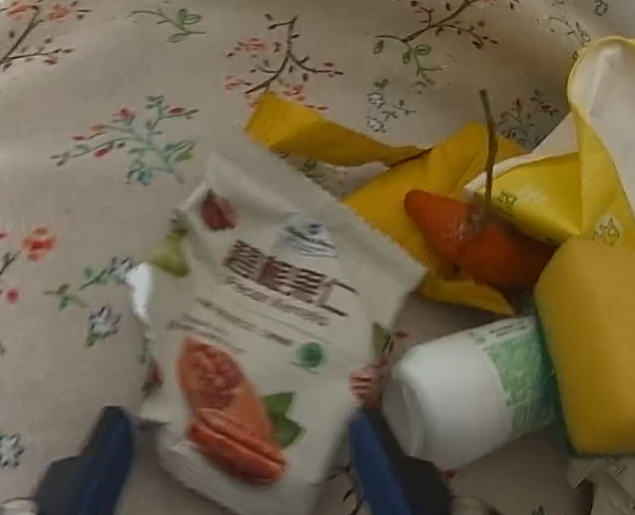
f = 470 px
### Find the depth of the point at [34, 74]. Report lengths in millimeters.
About 156 millimeters from the camera.

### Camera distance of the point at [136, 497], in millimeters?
The point at [136, 497] sits about 106 millimeters away.

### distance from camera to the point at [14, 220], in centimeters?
12.9 centimeters, roughly.

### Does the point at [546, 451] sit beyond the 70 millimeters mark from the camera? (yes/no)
yes

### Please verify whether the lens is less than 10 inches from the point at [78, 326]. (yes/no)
yes

